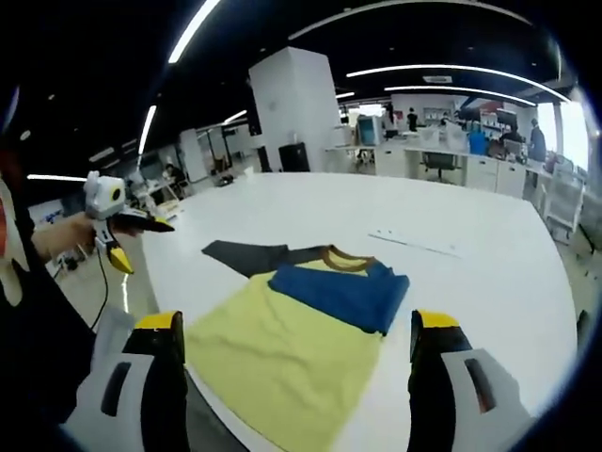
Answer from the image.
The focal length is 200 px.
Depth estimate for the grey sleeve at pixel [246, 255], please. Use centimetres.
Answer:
59.2 centimetres.
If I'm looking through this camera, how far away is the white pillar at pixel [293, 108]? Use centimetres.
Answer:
265.5 centimetres.
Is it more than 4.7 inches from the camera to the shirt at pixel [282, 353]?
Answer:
Yes.
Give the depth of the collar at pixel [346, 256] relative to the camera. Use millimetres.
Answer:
490 millimetres.
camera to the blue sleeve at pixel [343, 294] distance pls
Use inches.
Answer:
15.0 inches.
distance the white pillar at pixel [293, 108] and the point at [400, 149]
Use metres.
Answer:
1.675 metres.
